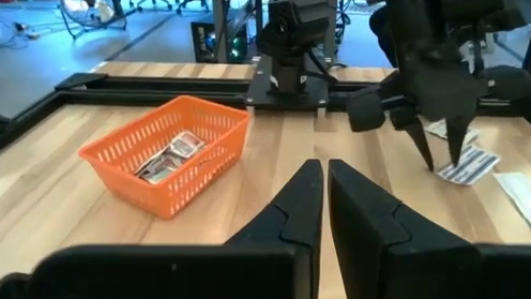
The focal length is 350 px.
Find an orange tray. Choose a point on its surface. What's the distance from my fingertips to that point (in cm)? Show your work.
Where the fingertips would meet: pixel (326, 177), depth ≈ 11.0 cm
Orange tray: pixel (117, 154), depth ≈ 39.0 cm
Forward = object depth − fingertip depth = 39.0 − 11.0 = 28.0 cm
Right of the fingertips ≈ -21.1 cm
Down from the fingertips ≈ 2.4 cm
Total distance = √(forward² + right² + down²) = √(28.0² + (-21.1)² + 2.4²) = 35.1 cm
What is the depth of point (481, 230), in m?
0.34
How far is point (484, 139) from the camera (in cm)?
48.2
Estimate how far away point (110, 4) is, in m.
3.92
